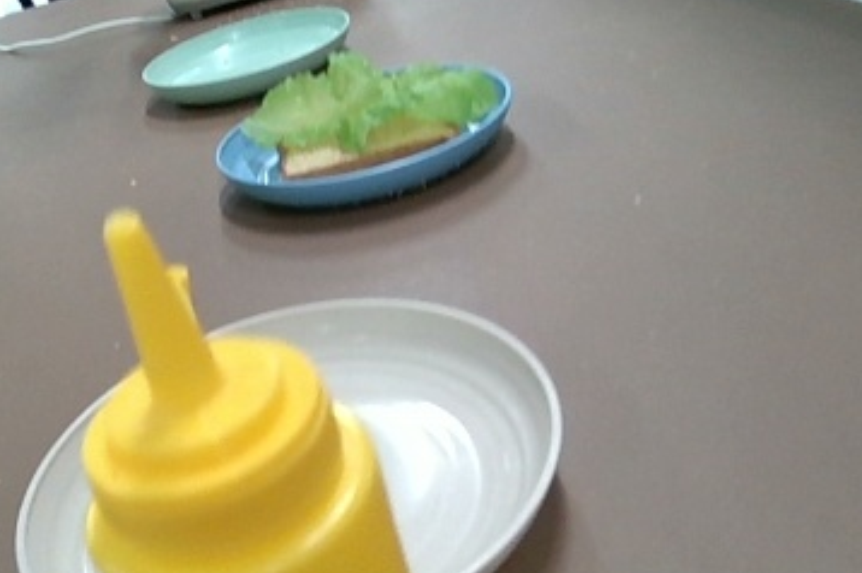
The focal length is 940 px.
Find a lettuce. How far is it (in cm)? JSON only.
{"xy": [335, 107], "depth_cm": 61.1}
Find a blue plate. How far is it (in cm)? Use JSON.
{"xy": [249, 162], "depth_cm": 61.7}
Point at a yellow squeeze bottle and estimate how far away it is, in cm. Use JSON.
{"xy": [244, 545], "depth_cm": 12.6}
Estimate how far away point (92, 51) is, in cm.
113.4
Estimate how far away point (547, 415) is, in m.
0.32
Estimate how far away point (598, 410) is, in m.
0.35
